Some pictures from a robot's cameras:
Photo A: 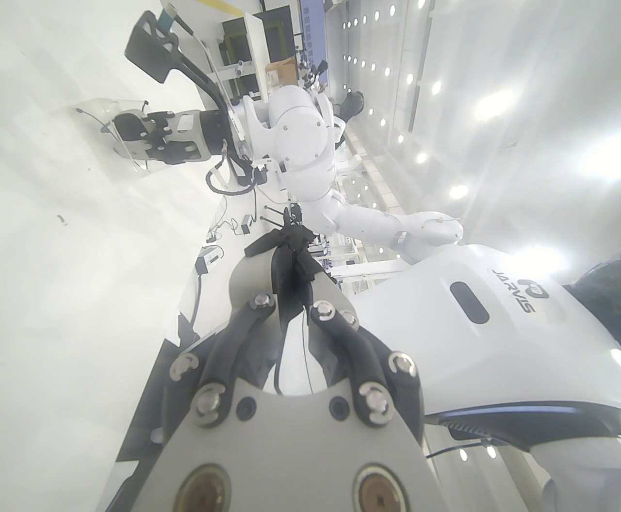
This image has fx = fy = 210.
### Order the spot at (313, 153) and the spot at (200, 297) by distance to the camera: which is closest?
the spot at (313, 153)

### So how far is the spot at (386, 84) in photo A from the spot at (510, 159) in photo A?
about 11.5 feet

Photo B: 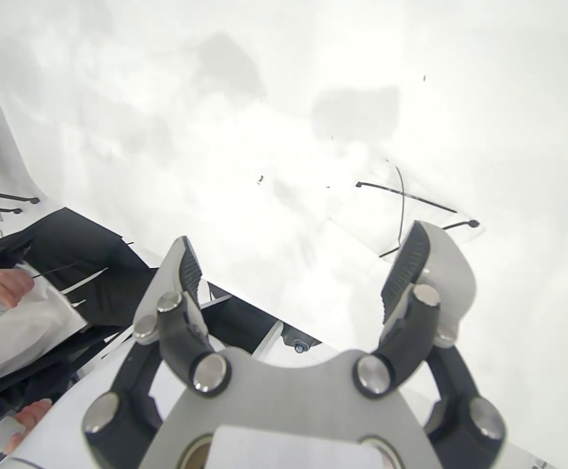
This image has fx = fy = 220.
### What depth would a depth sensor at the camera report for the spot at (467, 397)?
about 0.2 feet

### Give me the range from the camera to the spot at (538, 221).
about 0.5 feet

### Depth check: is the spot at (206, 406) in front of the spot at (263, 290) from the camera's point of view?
yes

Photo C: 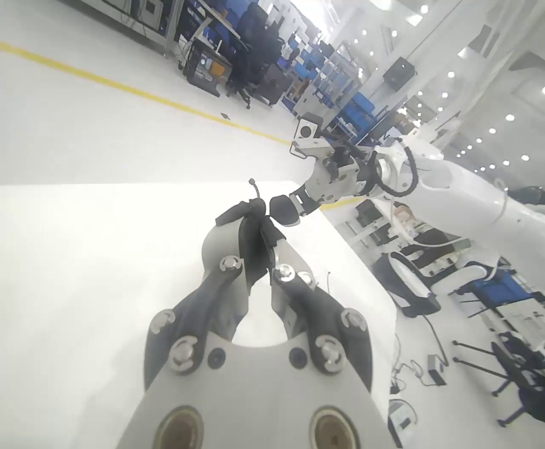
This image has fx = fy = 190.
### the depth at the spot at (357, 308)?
about 1.7 feet

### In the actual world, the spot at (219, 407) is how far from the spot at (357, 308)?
about 1.9 feet

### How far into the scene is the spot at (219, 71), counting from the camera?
about 8.5 feet

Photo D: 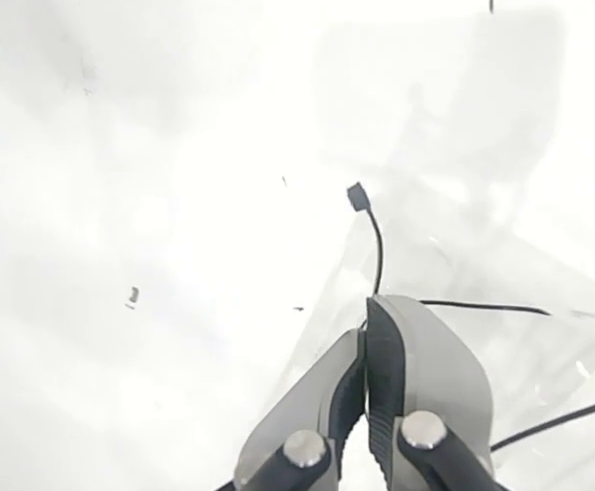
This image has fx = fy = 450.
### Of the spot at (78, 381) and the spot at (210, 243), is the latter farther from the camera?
no

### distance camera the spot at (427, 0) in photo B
about 0.4 feet

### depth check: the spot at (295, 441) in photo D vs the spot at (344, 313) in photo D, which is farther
the spot at (344, 313) in photo D

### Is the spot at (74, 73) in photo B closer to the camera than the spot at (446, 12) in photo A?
yes

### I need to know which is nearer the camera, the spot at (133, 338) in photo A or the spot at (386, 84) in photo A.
the spot at (133, 338) in photo A

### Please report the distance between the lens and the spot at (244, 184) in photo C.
about 1.9 feet

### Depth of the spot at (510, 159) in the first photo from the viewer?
about 10.9 feet

